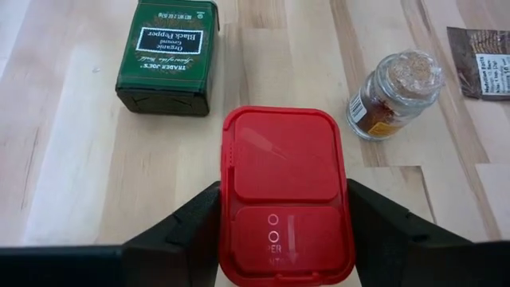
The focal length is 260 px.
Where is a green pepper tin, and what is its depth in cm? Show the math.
Location: (166, 55)
Opposite edges: (124, 50), (211, 61)
Apparent span = √((211 - 124)² + (61 - 50)²) = 88 px
Real span ≈ 5.8 cm
Depth = focal length × real span / apparent span = 260 × 5.8 / 88 = 17.1 cm
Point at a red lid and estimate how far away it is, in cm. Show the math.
Location: (288, 191)
Opposite edges: (220, 196), (347, 196)
Apparent span = 347 - 220 = 127 px
Real span ≈ 4.6 cm
Depth = focal length × real span / apparent span = 260 × 4.6 / 127 = 9.4 cm
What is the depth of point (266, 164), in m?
0.093
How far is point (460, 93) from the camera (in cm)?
21.5
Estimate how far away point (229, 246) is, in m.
0.085
